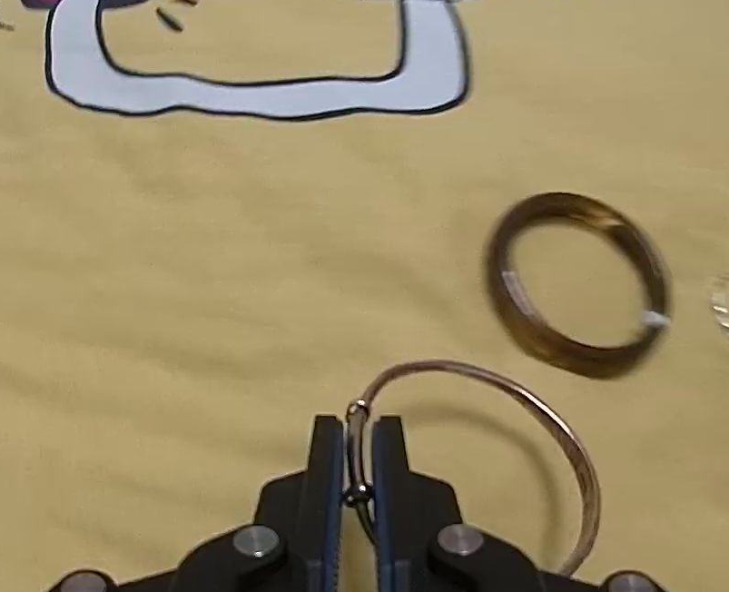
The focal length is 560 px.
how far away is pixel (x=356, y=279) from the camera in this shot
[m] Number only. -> 0.197
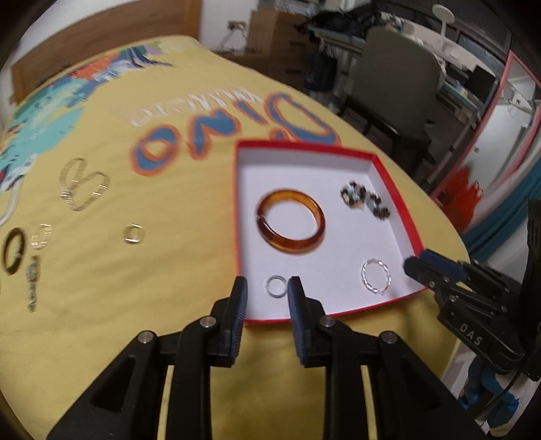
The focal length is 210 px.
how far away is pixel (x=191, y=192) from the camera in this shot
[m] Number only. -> 0.226
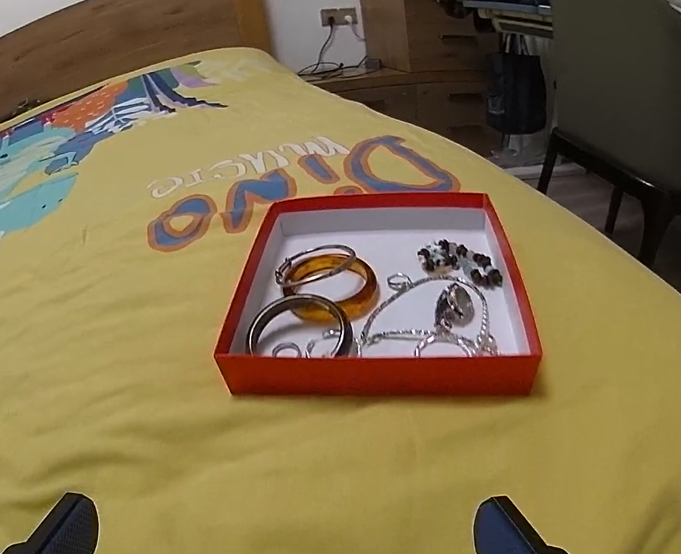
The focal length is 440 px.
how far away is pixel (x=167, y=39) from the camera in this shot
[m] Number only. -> 1.556
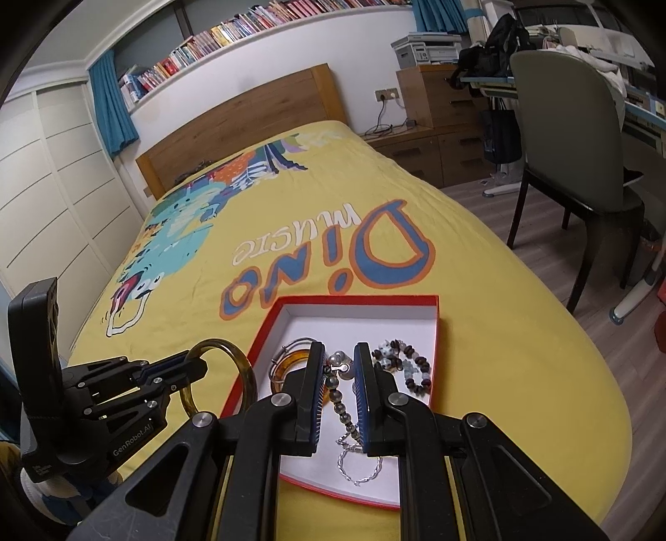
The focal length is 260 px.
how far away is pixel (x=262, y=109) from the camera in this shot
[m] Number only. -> 1.362
